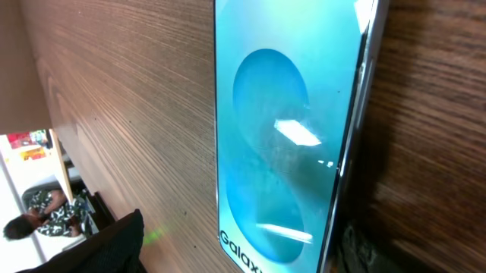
Quick one: gripper-relative move to the phone seen at (x=298, y=46), all three components in cm?
Answer: right by 1.8, up by 6.5, forward by 1.0
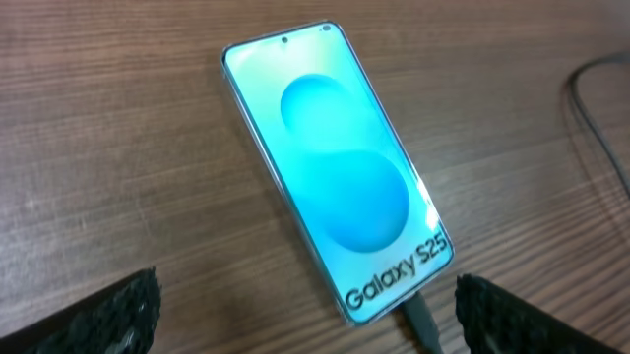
Quick one: gripper-relative move to the phone seen at (x=342, y=170), all three components in cm?
Answer: right by 1.4, up by 0.6, forward by 7.2
